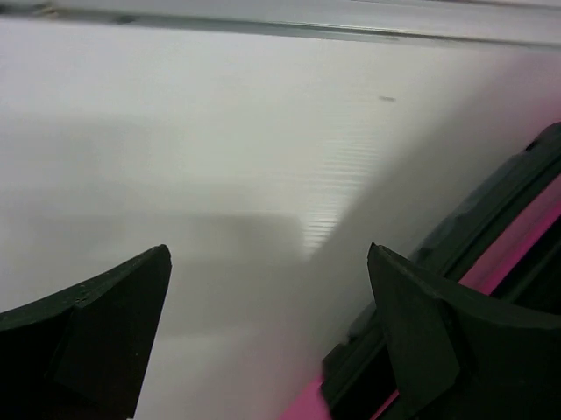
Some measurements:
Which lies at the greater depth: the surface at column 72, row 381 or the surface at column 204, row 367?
surface at column 204, row 367
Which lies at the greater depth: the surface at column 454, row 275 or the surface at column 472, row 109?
surface at column 472, row 109
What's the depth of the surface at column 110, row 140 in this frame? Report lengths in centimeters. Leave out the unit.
21.1
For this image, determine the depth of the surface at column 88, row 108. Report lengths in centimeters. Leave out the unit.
20.9
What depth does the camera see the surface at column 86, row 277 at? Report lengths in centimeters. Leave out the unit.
20.9
